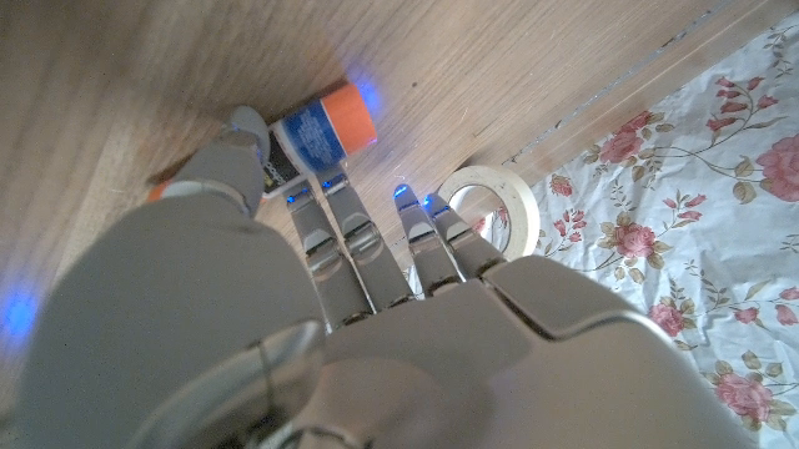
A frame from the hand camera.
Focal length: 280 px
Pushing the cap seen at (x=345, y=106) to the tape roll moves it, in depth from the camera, farther
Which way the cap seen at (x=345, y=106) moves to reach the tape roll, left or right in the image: right.
